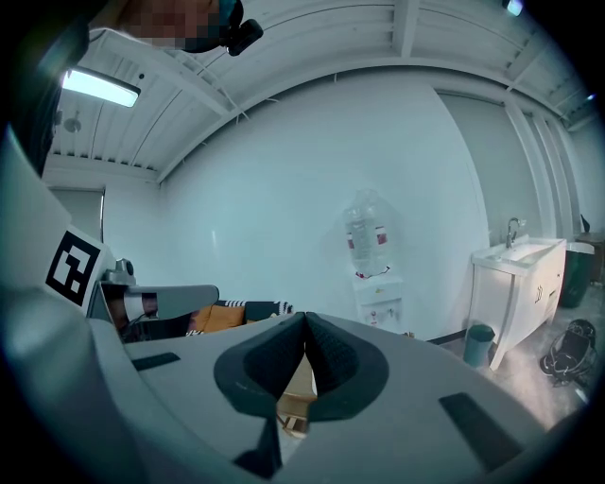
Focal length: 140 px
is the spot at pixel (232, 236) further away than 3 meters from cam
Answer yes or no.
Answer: no
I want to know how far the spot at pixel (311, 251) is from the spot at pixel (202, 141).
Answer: 2.107 meters
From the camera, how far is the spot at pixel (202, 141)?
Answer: 1.477 meters
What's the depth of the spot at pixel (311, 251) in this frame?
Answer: 1.161 meters
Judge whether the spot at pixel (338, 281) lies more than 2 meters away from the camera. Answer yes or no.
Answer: no
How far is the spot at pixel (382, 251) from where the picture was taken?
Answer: 0.773 meters
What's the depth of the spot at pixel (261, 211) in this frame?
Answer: 1.289 meters
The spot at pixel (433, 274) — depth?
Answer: 0.875 meters
